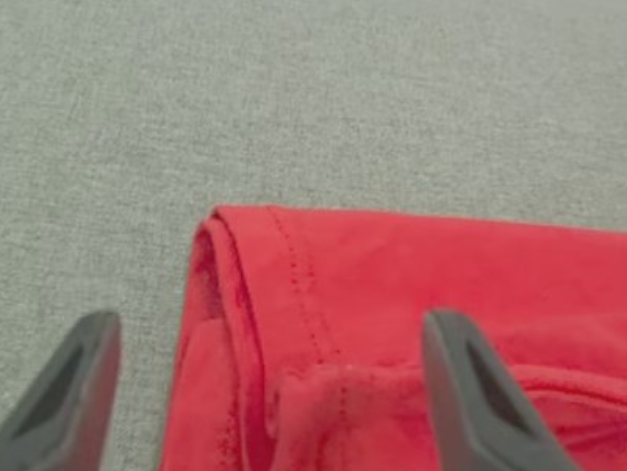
<question>From the camera, how far is the surface at x=213, y=119?</question>
<answer>23.2cm</answer>
<question>Camera-to-surface at x=71, y=121 range?</question>
<answer>21.8cm</answer>
<question>Distance of the surface at x=482, y=46 from the lens?</question>
<answer>30.1cm</answer>
<question>Which is nearer to us in this shot, the surface at x=185, y=435 or the surface at x=466, y=255?</question>
<answer>The surface at x=185, y=435</answer>
<question>How much distance separates the camera from the surface at x=189, y=44?</question>
<answer>25.8cm</answer>
<question>Tell me how far it is between the surface at x=185, y=435 and the surface at x=213, y=119.</question>
<answer>11.0cm</answer>
<question>what is distance of the surface at x=463, y=185 to the camera</question>
<answer>23.2cm</answer>
<question>What distance is there between the surface at x=463, y=185 and the surface at x=189, y=44?</question>
<answer>10.4cm</answer>
